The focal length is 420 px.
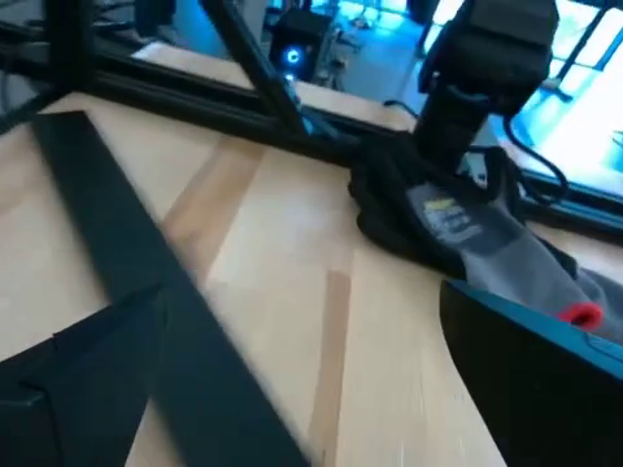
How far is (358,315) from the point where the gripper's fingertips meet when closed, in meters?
0.169

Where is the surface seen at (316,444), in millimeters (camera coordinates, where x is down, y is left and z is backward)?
(102, -2, -204)

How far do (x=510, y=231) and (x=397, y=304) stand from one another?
11.6 centimetres

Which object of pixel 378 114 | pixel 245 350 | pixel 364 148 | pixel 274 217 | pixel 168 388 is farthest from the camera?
pixel 378 114

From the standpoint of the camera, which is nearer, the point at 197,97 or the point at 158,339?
the point at 158,339

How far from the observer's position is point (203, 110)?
39.6 cm

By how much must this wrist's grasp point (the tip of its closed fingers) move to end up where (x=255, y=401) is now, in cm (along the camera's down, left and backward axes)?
(6.6, 3.1, -10.1)

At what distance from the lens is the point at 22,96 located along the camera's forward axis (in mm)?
368

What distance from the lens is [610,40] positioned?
3323 mm

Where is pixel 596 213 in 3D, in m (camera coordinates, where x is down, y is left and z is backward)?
(-0.020, -0.284, -0.442)

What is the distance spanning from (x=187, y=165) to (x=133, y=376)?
0.290 m

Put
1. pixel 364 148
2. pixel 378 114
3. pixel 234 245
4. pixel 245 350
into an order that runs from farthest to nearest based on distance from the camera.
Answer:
pixel 378 114 → pixel 364 148 → pixel 234 245 → pixel 245 350

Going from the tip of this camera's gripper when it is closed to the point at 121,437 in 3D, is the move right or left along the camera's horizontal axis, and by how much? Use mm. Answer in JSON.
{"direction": "left", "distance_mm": 38}

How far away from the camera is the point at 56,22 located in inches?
14.21

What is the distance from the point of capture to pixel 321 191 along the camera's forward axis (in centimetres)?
36.9

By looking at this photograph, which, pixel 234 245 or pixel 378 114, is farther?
pixel 378 114

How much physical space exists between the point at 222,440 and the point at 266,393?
33mm

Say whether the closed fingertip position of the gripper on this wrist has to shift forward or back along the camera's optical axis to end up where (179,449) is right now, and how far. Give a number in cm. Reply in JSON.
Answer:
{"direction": "forward", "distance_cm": 7.5}

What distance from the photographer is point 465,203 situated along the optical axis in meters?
0.352

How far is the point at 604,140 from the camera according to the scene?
3081 mm

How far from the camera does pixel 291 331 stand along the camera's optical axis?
0.249 m

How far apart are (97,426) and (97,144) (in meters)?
0.317

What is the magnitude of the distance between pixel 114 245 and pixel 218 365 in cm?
10.7

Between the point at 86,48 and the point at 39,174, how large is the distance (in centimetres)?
15.0

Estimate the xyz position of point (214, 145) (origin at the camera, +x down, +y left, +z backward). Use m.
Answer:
(-0.080, 0.089, -0.381)

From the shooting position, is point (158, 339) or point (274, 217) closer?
point (158, 339)

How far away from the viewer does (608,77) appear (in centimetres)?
346.1
